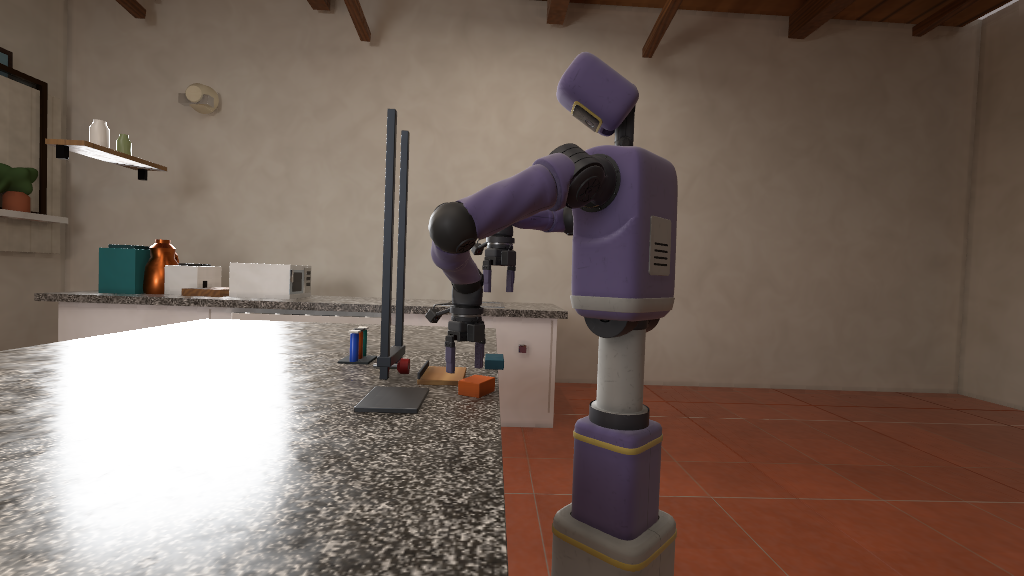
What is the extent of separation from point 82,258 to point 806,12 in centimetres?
815.8

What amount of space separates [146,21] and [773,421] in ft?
24.530

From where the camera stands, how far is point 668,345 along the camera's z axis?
5.337 metres

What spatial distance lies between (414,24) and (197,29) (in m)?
2.325

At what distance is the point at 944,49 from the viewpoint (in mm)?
5363

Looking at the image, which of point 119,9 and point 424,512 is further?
point 119,9

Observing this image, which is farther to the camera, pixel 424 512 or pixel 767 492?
pixel 767 492

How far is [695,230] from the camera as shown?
530.9 cm

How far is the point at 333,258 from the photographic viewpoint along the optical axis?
16.908ft

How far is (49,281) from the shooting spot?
15.975ft

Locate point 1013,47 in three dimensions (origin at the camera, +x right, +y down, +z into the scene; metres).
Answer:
(5.415, -2.597, 5.028)

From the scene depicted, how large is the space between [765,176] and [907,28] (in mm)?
2359

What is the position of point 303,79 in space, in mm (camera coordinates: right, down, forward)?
(-2275, -2275, 5082)

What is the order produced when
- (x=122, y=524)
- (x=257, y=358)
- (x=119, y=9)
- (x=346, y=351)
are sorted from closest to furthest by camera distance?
(x=122, y=524), (x=257, y=358), (x=346, y=351), (x=119, y=9)

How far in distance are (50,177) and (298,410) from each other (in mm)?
6019

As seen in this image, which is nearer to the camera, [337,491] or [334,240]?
[337,491]

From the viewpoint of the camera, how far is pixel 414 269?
519.3 centimetres

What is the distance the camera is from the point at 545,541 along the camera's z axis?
212.2cm

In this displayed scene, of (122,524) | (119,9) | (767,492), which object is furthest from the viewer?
(119,9)

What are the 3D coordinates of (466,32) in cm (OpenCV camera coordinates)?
(-50.2, -281.9, 513.7)

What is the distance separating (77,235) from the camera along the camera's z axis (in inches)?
198.24

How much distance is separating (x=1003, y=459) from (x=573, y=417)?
311.0 cm

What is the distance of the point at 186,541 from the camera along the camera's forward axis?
41.7 cm
